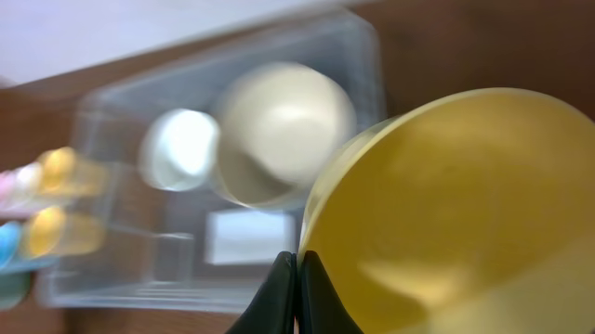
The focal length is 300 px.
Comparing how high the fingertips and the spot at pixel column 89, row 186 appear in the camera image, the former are lower.
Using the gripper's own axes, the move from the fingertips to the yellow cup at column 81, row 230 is 266 millimetres to the left, 156 millimetres down and 230 millimetres forward.
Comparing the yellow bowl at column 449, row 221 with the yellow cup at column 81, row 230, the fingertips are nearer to the yellow bowl.
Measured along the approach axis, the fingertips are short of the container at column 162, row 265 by 276 millimetres.
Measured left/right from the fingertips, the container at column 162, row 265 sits 202 millimetres to the left.
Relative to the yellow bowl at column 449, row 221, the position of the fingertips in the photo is lower.
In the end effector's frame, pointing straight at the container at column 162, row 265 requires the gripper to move down.
